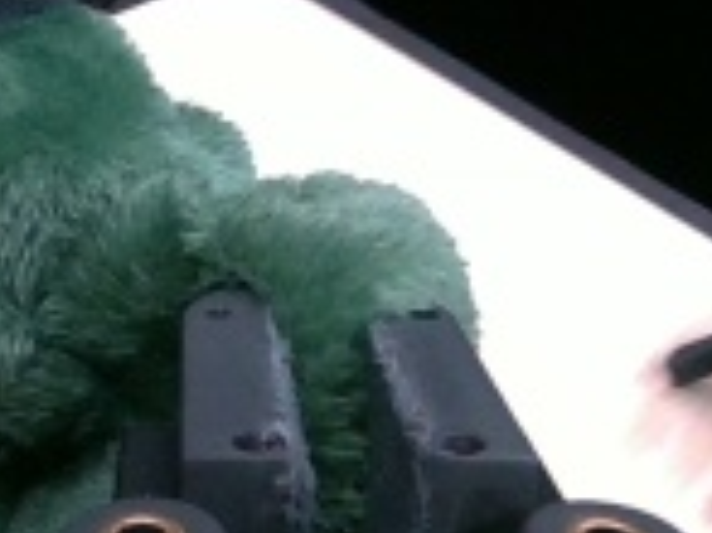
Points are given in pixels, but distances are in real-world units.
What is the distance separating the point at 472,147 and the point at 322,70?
11.4cm

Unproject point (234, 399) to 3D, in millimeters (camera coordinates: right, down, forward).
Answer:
(-10, 11, 88)

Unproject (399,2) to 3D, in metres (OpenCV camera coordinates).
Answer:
(0.059, -0.396, 1.620)

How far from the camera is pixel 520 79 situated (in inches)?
58.90

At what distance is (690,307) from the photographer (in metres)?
0.646

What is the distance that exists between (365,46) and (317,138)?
0.126 m

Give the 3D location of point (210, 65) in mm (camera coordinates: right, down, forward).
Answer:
(-97, -132, 690)

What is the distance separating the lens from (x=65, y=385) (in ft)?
0.459

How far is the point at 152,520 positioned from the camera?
71mm

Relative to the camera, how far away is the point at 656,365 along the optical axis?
599 mm

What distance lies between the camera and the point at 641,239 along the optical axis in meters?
0.685

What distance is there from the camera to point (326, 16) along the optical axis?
2.542 ft

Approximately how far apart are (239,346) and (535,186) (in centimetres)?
60.9

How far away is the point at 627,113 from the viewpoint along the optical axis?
4.542 feet

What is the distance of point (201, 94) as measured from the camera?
0.664 metres
